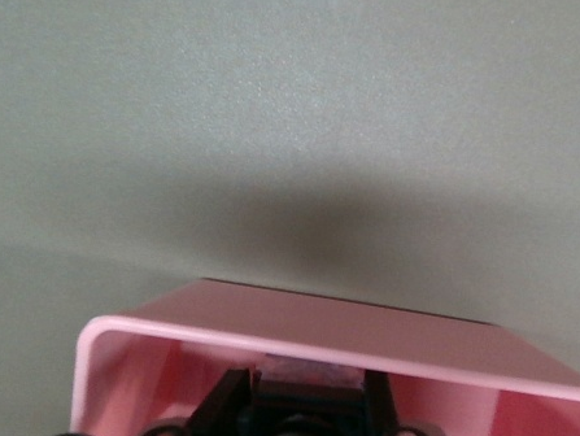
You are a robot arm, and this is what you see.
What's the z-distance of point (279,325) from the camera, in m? 0.144
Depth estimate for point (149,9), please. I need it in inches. 7.2
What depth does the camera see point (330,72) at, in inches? 7.2
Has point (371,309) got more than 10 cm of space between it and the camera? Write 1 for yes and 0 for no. 1
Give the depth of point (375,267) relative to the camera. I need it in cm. 19.1
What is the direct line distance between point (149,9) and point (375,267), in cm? 12.5
